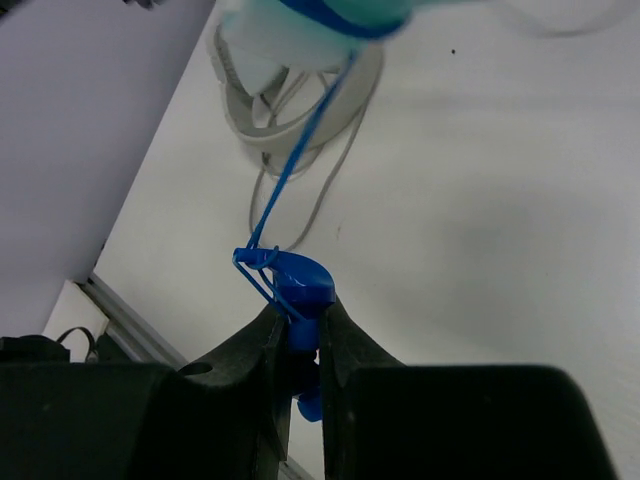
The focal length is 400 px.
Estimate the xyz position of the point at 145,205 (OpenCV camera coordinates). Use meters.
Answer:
(-0.264, -0.056, 0.588)

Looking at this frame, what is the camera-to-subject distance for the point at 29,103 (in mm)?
569

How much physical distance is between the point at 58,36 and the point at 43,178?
0.210m

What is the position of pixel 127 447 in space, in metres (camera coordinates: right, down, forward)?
(-0.015, 0.015, 0.029)

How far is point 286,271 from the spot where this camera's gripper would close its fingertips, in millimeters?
38

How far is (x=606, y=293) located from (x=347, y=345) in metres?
0.211

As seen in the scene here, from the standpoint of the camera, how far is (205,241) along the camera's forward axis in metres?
0.472

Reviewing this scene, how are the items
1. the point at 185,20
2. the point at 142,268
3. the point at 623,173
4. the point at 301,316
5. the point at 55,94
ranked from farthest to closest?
the point at 185,20
the point at 55,94
the point at 142,268
the point at 623,173
the point at 301,316

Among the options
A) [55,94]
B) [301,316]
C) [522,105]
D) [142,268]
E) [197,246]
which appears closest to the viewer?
[301,316]

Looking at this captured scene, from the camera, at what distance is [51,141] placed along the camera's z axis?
0.598m

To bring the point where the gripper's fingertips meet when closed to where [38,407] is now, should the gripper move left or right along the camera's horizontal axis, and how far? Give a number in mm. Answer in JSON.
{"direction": "left", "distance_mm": 18}

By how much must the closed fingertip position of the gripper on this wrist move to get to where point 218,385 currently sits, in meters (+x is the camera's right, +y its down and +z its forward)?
(-0.005, -0.005, -0.109)

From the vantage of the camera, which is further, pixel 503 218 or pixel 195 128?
pixel 195 128

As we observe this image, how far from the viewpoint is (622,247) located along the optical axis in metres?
0.228

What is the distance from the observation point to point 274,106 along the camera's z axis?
0.462 metres

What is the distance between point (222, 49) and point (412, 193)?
0.830 feet

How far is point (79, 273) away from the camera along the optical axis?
2.216 ft

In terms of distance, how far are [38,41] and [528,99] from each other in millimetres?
645

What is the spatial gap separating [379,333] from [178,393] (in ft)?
0.927

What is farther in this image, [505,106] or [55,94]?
[55,94]

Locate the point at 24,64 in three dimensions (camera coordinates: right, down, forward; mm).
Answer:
(-422, -253, 554)

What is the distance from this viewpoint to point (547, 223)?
255mm

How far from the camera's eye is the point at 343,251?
346 millimetres

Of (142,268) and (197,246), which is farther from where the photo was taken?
(142,268)

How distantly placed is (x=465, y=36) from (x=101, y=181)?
59.7 centimetres

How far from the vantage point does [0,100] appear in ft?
1.793

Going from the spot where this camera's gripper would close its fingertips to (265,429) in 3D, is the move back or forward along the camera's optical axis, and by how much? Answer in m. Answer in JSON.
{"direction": "back", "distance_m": 0.097}
